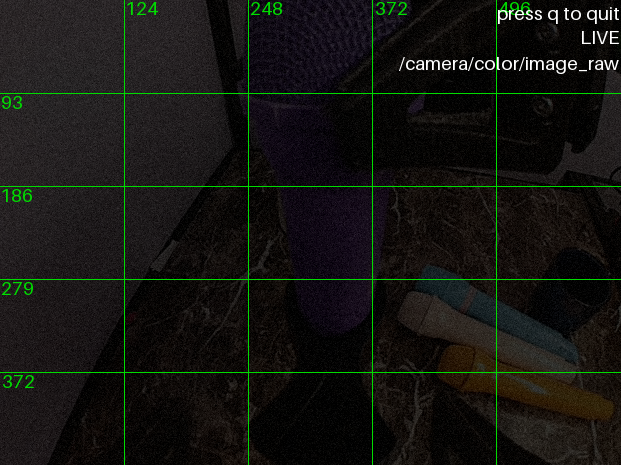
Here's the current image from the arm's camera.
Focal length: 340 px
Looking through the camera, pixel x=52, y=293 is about 31.1cm away.
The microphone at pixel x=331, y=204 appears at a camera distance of 9.2cm.
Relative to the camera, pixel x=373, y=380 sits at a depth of 34.6cm.
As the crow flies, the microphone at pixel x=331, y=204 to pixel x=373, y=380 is 31.1cm.
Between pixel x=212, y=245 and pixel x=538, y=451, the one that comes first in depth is pixel x=538, y=451.
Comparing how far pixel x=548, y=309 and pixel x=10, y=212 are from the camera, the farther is pixel x=548, y=309.
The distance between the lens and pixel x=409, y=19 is 6.3cm.
